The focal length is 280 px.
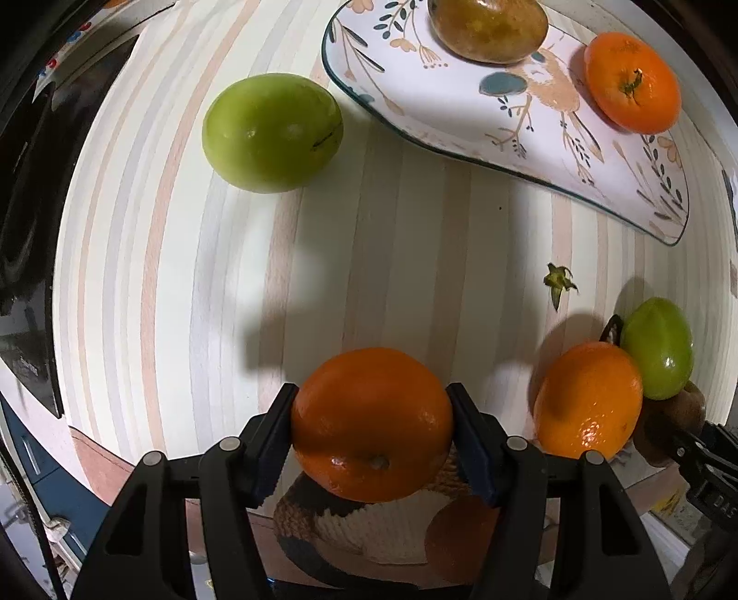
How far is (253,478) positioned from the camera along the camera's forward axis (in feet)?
0.20

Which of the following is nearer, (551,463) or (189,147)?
(551,463)

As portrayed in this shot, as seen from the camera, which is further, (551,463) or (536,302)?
(536,302)

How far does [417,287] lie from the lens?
125 millimetres

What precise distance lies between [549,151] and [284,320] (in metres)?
0.17

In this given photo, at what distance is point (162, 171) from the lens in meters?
0.12

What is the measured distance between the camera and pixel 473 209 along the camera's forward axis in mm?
123

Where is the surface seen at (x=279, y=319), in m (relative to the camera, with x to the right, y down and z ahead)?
(-0.042, 0.003, 0.125)

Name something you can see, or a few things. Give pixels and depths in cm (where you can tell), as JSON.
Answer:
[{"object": "orange", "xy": [631, 82]}, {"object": "green fruit", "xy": [271, 132], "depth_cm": 7.7}, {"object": "small dried calyx", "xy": [559, 282], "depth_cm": 12.6}, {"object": "floral plate", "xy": [521, 106], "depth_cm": 11.2}, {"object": "striped tablecloth", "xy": [415, 240], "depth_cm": 12.4}, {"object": "brown fruit", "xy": [489, 27]}]

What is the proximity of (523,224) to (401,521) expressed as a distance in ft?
0.59

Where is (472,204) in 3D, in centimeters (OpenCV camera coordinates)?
(4.9, -5.2, 12.3)

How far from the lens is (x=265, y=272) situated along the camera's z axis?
0.12 m

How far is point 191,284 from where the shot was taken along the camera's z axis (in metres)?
0.12

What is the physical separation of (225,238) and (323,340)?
2.74 inches

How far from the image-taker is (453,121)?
0.11 meters

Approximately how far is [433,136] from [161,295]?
155 millimetres

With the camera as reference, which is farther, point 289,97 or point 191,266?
point 191,266

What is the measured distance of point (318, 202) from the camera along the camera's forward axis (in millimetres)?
122
